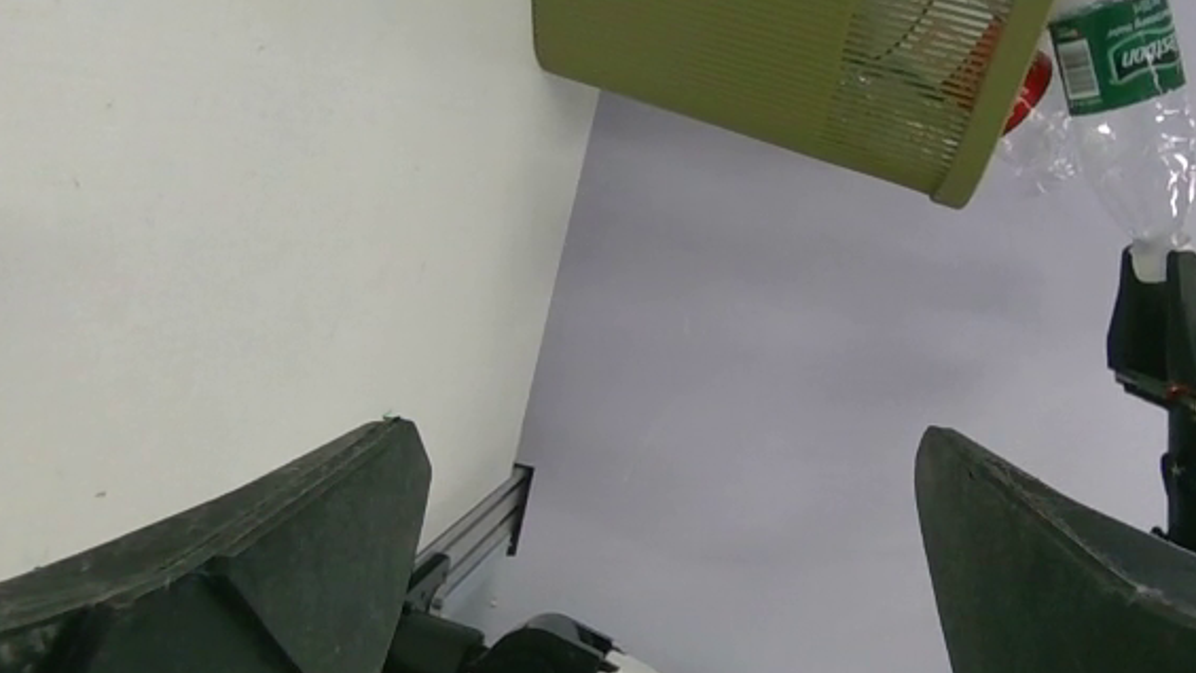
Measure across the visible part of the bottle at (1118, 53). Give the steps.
True size ≈ 6.4 cm
Edge pixels: (1058, 65), (1175, 43)
Apparent size = sqrt((1175 - 1058)^2 + (65 - 43)^2) = 119 px
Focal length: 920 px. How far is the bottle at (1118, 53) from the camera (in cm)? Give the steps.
Distance from the camera = focal length * true size / apparent size = 920 * 6.4 / 119 = 49.5 cm
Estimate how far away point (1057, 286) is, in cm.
82.3
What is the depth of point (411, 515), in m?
0.145
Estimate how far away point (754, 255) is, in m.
0.854
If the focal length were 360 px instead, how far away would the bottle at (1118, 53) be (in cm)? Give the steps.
Distance from the camera = focal length * true size / apparent size = 360 * 6.4 / 119 = 19.4 cm
